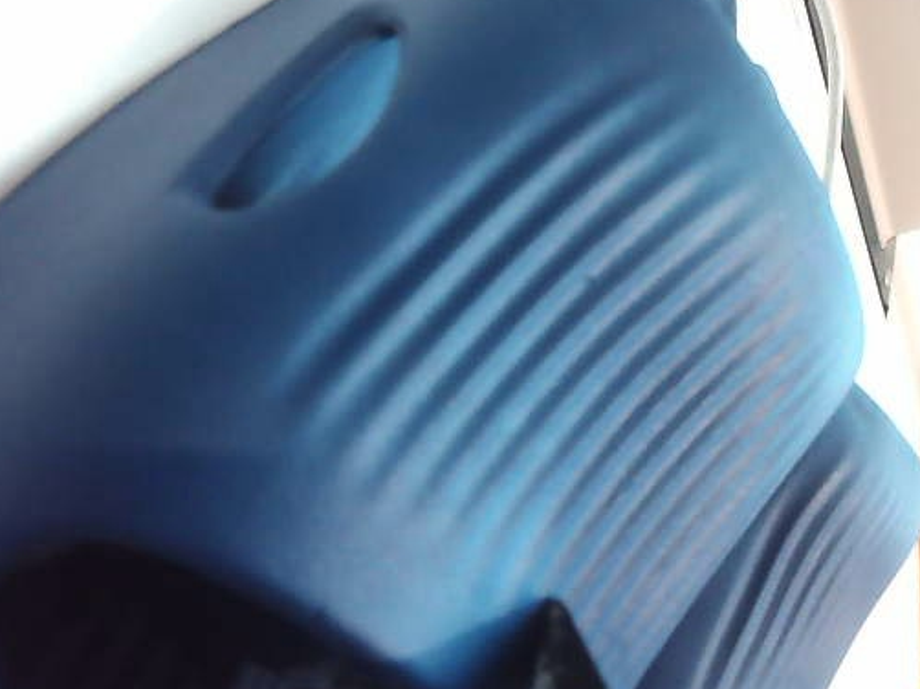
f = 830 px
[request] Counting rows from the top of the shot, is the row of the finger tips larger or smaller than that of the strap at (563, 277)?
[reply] larger
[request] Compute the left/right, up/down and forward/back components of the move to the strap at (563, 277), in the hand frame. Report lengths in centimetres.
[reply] 0.9 cm right, 3.2 cm up, 2.5 cm forward
